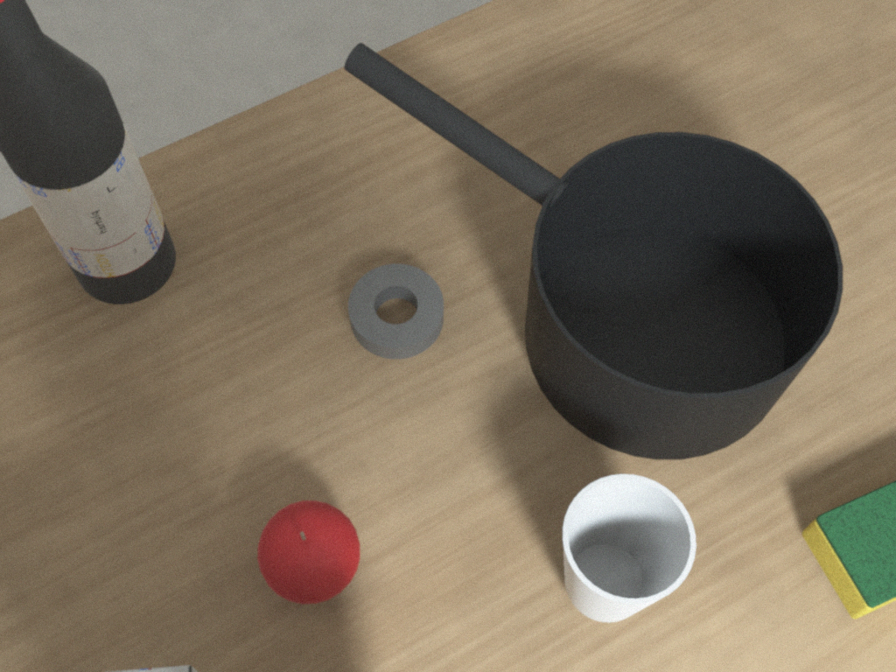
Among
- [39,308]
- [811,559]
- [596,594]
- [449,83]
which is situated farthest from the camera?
[449,83]

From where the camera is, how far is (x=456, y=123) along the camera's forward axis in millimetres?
729

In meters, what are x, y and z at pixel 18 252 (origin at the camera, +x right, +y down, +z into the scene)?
(-0.330, -0.064, 0.831)

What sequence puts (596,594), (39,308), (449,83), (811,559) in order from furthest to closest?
(449,83)
(39,308)
(811,559)
(596,594)

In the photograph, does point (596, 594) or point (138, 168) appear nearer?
point (596, 594)

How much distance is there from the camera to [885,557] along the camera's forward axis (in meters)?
0.688

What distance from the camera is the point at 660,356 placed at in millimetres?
789

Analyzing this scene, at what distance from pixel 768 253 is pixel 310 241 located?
0.344 meters

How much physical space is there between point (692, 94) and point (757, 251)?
174 millimetres

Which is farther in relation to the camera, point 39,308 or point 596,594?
point 39,308

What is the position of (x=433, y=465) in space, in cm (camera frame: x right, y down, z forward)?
(-1.0, 9.1, 75.5)

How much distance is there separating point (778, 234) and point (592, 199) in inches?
5.26

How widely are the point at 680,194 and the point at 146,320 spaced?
407 millimetres

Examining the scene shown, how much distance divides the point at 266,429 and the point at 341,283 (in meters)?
0.129

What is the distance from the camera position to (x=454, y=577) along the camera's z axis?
2.360ft

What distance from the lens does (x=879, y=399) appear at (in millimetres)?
779

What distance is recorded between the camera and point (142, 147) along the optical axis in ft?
5.595

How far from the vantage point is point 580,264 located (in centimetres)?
82.4

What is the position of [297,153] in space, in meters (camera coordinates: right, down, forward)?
(-0.121, -0.148, 0.875)

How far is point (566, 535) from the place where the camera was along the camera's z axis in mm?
628

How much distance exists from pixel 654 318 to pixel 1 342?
482mm

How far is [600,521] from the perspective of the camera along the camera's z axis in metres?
0.692
